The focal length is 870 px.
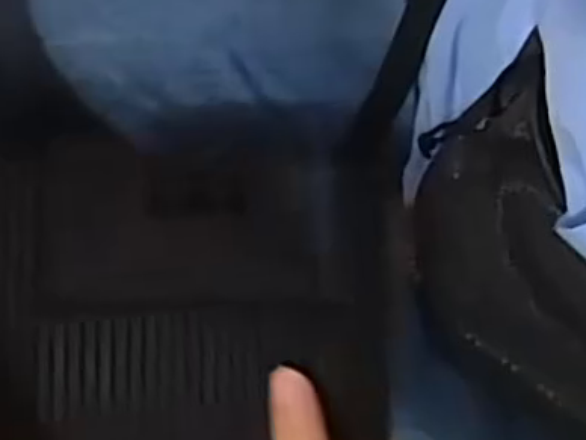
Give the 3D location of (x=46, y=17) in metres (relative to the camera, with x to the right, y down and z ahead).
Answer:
(-0.143, -0.117, 0.491)

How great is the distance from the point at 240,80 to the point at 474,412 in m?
0.243

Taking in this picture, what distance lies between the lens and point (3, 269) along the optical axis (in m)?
0.353

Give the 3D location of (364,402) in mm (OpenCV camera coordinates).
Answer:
(34, 88, 429)

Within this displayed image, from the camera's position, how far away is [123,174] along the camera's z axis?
380 mm

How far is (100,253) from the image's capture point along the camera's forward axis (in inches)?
14.30

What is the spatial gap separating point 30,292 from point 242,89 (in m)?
0.225

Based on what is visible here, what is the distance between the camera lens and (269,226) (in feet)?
1.272

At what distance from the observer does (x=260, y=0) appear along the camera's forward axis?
529 mm

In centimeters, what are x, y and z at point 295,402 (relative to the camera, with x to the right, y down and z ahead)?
(0.0, 7.8, 37.7)

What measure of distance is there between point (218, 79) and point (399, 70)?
115 millimetres

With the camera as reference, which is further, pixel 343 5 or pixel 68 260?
pixel 343 5

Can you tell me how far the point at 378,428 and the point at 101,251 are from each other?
0.541 feet

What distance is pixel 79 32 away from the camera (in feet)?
1.629

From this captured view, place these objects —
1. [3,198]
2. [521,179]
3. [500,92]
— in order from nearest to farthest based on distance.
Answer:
[3,198] → [521,179] → [500,92]

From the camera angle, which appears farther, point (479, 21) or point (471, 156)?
point (479, 21)

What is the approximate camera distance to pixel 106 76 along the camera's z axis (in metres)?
0.506

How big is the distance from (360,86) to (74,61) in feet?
0.580

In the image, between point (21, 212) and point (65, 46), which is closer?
point (21, 212)

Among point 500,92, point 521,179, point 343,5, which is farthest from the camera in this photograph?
point 343,5

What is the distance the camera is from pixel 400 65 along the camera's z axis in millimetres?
554

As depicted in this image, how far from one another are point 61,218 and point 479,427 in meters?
0.306

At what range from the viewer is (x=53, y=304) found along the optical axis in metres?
0.360
